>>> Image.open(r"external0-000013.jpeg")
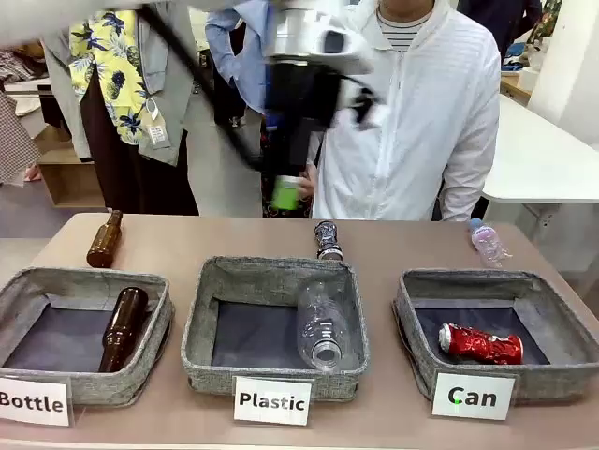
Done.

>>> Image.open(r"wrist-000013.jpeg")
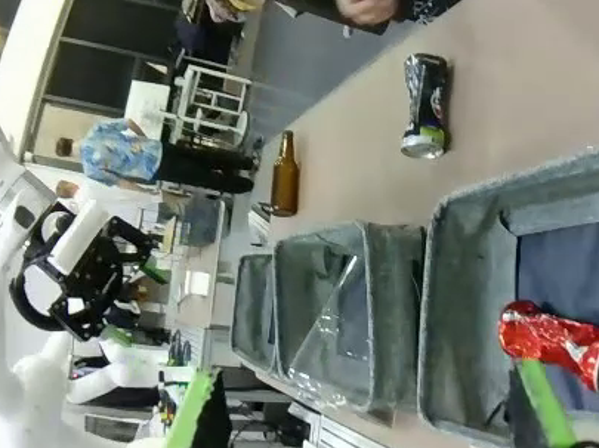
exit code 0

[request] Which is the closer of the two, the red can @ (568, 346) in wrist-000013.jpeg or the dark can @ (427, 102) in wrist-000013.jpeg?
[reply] The red can.
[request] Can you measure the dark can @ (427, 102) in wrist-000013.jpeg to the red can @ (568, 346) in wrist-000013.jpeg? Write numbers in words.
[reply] Thirty-seven centimetres.
